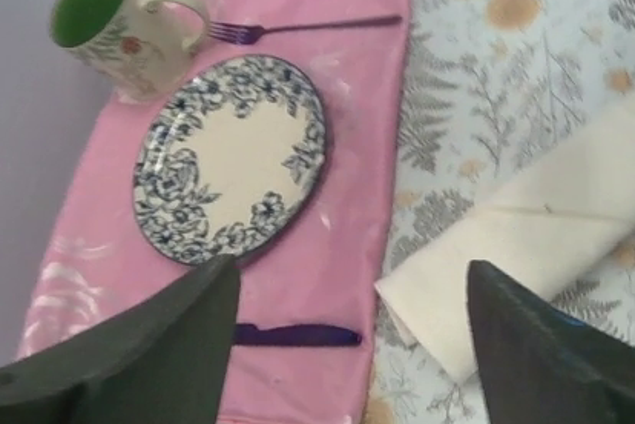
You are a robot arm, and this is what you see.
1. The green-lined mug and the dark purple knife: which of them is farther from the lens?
the green-lined mug
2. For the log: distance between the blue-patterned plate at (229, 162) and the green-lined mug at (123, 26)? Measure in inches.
approx. 6.6 in
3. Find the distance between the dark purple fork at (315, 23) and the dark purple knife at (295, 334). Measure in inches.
approx. 12.1 in
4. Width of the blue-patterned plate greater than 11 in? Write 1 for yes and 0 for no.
0
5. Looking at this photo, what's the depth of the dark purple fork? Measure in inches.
approx. 23.9 in
